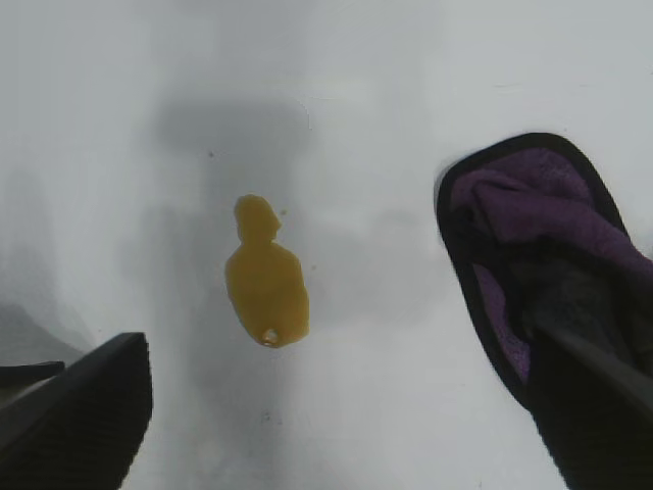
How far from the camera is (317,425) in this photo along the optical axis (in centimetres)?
27.4

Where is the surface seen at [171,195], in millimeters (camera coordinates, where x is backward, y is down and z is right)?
(-316, -23, -95)

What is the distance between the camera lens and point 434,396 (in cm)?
26.0

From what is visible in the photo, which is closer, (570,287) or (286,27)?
(570,287)

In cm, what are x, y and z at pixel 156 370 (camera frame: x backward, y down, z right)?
(-30.4, 7.9, -10.0)

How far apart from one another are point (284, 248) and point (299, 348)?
0.181ft

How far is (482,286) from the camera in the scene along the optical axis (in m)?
0.256

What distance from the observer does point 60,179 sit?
33.9 cm

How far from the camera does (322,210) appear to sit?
28.8cm

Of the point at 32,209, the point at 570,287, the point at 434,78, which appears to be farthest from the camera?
the point at 32,209

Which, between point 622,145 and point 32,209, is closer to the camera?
point 622,145

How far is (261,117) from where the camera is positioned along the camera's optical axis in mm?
305

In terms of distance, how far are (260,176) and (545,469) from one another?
0.677ft

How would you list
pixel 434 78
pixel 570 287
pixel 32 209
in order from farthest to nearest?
1. pixel 32 209
2. pixel 434 78
3. pixel 570 287

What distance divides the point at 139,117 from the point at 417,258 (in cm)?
19.4

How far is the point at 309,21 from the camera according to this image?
0.304 m

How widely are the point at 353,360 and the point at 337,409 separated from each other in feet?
0.087

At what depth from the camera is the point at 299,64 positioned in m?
0.303

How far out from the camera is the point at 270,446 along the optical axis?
280 millimetres

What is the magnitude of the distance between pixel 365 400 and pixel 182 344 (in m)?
0.111

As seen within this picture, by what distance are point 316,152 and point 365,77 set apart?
0.162 ft

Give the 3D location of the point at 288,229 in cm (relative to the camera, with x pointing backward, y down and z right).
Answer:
(-29.2, -0.2, -2.3)

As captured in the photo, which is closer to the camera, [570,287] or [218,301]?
[570,287]
